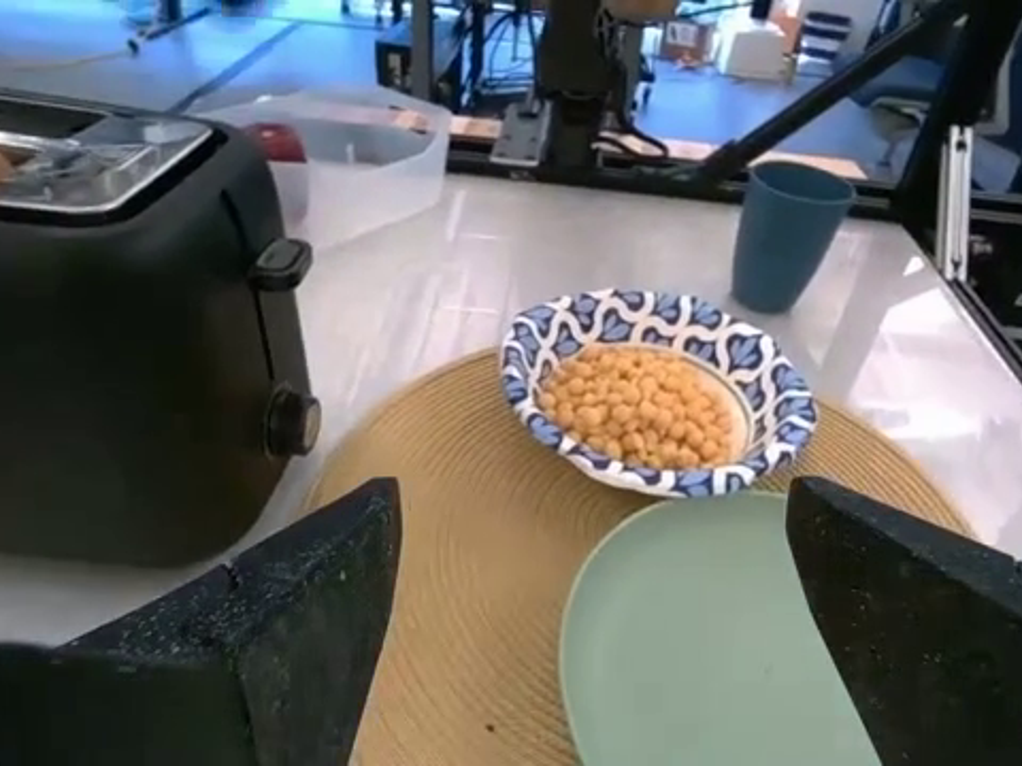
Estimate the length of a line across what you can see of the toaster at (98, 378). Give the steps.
Actual size ≈ 19.8 cm
Opposite edges: (83, 105), (108, 560)
Apparent size = √((108 − 83)² + (560 − 105)²) = 456 px
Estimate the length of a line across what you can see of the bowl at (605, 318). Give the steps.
Actual size ≈ 18.2 cm
Opposite edges: (502, 374), (814, 413)
Apparent size = √((814 − 502)² + (413 − 374)²) = 314 px
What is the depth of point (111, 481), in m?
0.277
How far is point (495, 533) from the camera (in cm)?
37.0
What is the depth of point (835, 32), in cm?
406.6
